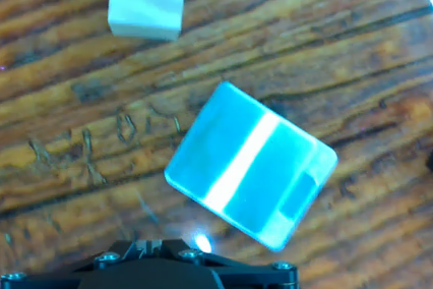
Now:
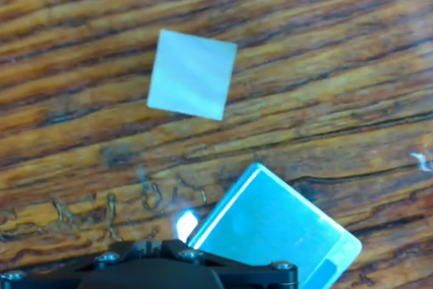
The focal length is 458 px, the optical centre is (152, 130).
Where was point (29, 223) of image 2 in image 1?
[8, 166]
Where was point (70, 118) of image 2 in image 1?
[39, 57]
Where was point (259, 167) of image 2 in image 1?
[228, 86]
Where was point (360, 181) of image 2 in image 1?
[327, 94]
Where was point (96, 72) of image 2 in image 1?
[60, 10]
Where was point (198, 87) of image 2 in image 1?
out of view
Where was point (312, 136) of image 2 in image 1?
[276, 54]
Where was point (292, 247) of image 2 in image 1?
[268, 163]
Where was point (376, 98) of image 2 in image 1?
[333, 10]
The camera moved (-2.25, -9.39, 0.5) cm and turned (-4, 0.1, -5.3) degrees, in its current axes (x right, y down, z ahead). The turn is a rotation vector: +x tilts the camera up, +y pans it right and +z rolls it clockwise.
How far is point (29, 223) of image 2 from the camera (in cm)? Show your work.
Same point in image 1: (8, 166)
Lens distortion: small
With the camera's turn undone = (8, 166) rotated by (4, -0.1, 5.3) degrees = (6, 121)
Disparity in y = 121 - 223 = -102 px
Pixels from centre = 121 - 130 = -9 px
Depth = (focal length * move down - pixels from centre * move ahead) / disparity = (458 * (-9.39) - (-9) * 0.5) / (-102) = (-4300.62 - (-4.5)) / (-102) = -4296.12 / (-102) = 42.1 cm
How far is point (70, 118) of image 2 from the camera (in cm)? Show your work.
Same point in image 1: (39, 57)
Lens distortion: small
With the camera's turn undone = (39, 57) rotated by (4, -0.1, 5.3) degrees = (45, 13)
Disparity in y = 13 - 118 = -105 px
Pixels from centre = 13 - 130 = -117 px
Depth = (focal length * move down - pixels from centre * move ahead) / disparity = (458 * (-9.39) - (-117) * 0.5) / (-105) = (-4300.62 - (-58.5)) / (-105) = -4242.12 / (-105) = 40.4 cm
